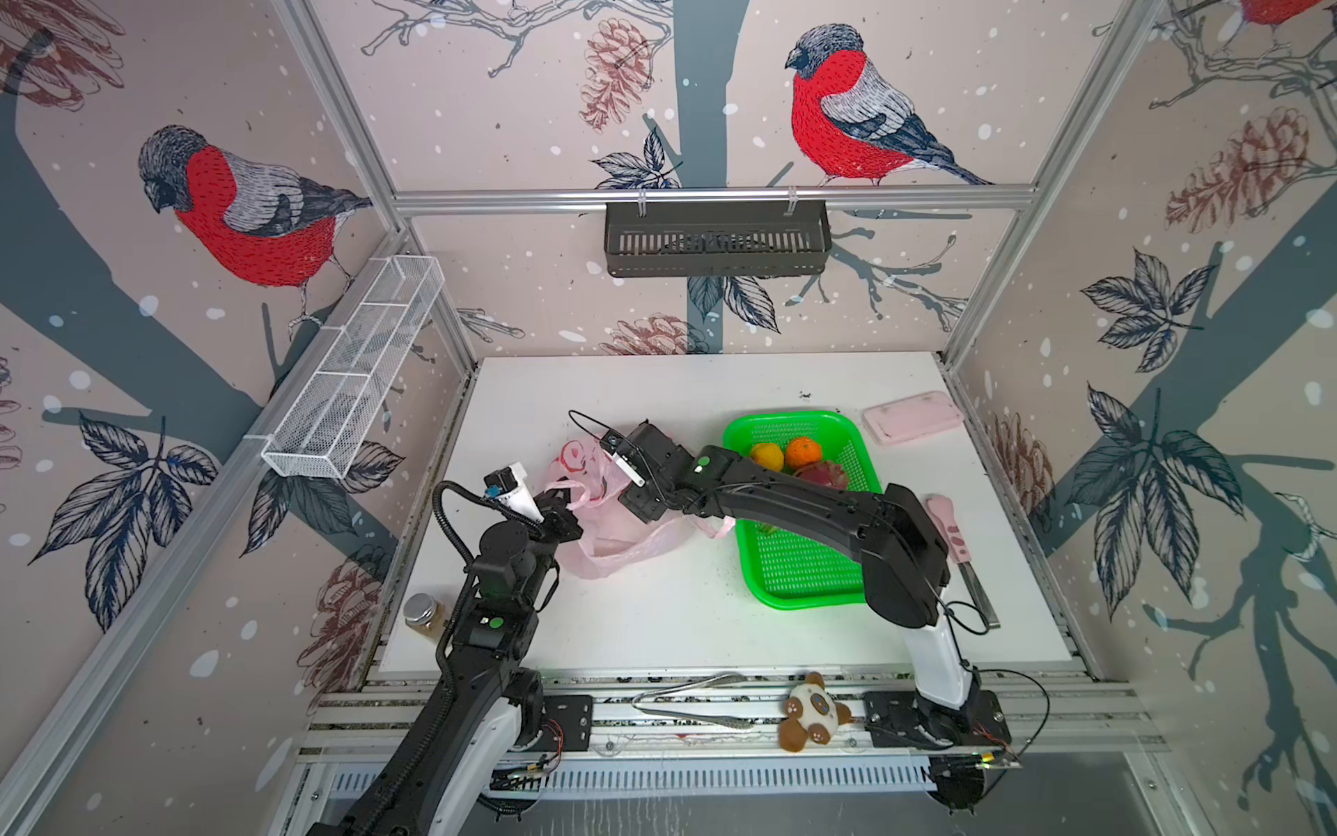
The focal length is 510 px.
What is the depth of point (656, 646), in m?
0.82
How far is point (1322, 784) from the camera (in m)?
0.54
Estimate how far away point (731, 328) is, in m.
1.24
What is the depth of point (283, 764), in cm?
70.0
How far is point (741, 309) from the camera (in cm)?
121.0
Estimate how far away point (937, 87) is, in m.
0.86
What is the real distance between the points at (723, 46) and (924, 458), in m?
0.86
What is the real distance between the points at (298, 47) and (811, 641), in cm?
120.9
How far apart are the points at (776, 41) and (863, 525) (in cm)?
76.1
